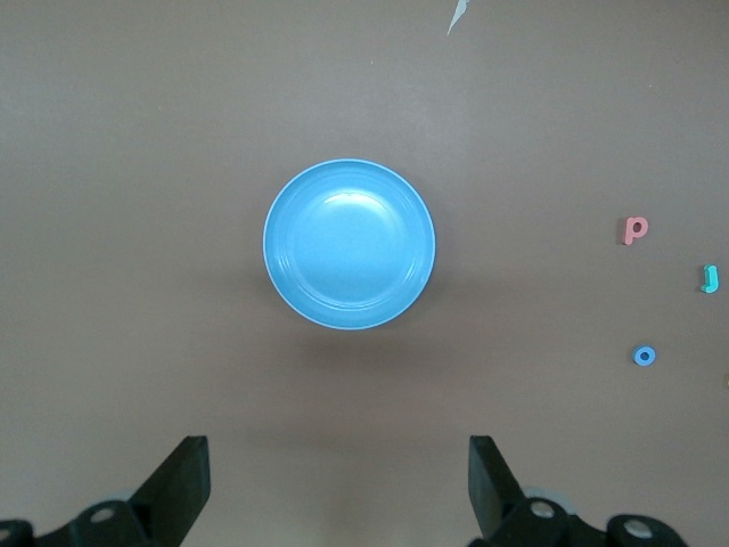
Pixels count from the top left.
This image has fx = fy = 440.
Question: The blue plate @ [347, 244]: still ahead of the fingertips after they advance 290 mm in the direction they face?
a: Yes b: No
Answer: a

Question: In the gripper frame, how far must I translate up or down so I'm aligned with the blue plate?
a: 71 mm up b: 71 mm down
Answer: a

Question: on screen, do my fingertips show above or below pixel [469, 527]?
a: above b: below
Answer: a

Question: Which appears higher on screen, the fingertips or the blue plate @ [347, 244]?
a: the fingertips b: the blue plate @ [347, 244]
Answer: b

